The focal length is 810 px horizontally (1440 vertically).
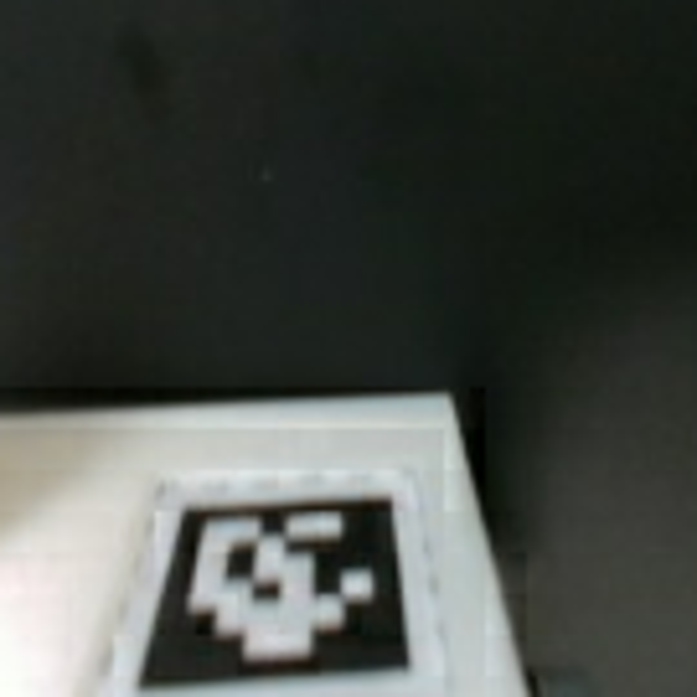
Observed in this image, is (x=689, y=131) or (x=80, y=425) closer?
(x=689, y=131)

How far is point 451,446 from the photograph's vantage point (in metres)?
0.10

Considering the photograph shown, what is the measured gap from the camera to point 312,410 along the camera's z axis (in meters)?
0.10

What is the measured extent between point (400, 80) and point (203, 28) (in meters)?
0.02

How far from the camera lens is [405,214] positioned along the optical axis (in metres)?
0.09

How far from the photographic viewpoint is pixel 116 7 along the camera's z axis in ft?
0.30

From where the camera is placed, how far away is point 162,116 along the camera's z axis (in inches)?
3.64

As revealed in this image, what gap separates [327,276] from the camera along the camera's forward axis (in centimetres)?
9.4

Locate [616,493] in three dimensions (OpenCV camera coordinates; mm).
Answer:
(32, 10, 95)

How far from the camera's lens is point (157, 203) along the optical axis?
94 millimetres

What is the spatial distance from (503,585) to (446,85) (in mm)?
35

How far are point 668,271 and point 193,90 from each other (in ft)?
0.18

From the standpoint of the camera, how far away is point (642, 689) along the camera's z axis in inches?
3.93

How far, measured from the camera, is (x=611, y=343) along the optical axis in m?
0.09

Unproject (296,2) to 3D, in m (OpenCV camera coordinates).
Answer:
(-0.006, -0.021, 0.089)

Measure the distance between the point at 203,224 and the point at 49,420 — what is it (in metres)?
0.02

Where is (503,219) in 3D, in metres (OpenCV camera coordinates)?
(0.017, -0.008, 0.091)

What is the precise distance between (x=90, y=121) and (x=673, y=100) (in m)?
0.07
